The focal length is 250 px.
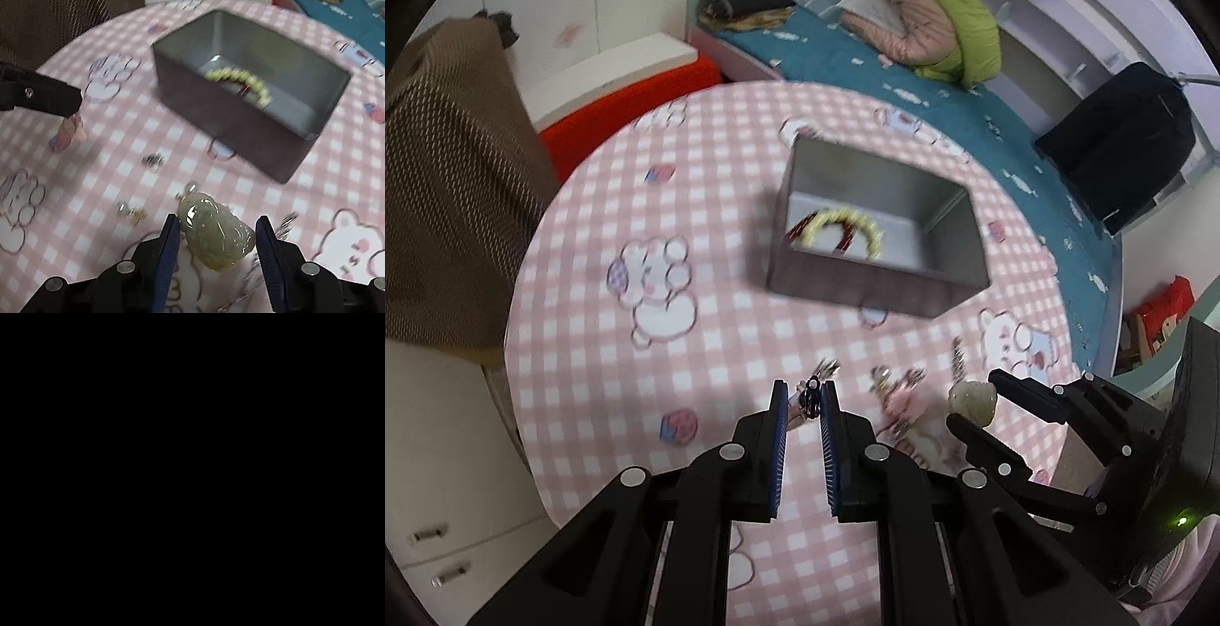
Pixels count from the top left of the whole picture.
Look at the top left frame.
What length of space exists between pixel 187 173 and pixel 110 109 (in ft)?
0.342

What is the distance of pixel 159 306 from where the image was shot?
70mm

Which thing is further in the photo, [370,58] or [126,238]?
[370,58]

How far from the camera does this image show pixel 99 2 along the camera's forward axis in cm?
52.4

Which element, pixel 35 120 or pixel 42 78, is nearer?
pixel 42 78

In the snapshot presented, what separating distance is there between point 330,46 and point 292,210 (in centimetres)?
25.3

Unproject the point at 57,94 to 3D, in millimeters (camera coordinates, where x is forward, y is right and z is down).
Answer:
(112, -71, -32)

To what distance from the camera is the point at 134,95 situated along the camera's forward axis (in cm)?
24.2

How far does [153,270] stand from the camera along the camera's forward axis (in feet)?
0.252

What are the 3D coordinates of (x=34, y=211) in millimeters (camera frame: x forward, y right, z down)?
(182, -142, 47)

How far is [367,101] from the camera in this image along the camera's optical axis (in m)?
0.234

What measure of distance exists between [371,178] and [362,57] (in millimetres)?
206

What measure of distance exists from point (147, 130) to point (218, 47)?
0.121 m

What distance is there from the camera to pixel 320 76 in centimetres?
18.8

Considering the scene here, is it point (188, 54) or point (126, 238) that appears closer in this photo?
point (126, 238)

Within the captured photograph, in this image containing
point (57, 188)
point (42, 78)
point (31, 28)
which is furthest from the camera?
point (31, 28)

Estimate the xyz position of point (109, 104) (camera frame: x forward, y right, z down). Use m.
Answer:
(0.237, -0.085, -0.052)

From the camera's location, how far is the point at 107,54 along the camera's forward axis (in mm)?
281

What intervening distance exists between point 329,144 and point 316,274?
0.563 ft

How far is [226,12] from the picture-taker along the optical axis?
0.208 meters

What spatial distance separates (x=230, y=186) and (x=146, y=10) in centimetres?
30.8

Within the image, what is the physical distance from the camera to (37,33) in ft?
1.842

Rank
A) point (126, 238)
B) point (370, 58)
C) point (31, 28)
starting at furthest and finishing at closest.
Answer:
point (31, 28), point (370, 58), point (126, 238)
